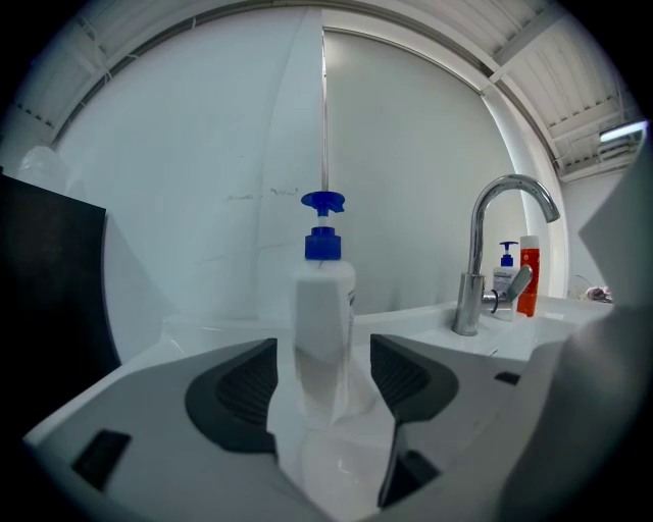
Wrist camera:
**Question:** Measured from the camera, is the blue pump seen at [323, 245] farther than the spot at pixel [440, 273]?
**Answer:** No.

**Question:** Measured from the camera, is the spot at pixel [428, 218] farther than the spot at pixel [262, 159]?
**Answer:** Yes.

**Question:** Measured from the camera, is the spot at pixel [420, 322] farther than the spot at pixel [309, 253]?
**Answer:** Yes.

**Question:** Measured from the camera, is the spot at pixel [361, 399] farther than the spot at pixel [224, 241]?
**Answer:** No.

**Question:** Can you measure the spot at pixel [262, 159] to the blue pump seen at [323, 245]?
**Answer:** 20.7 cm.

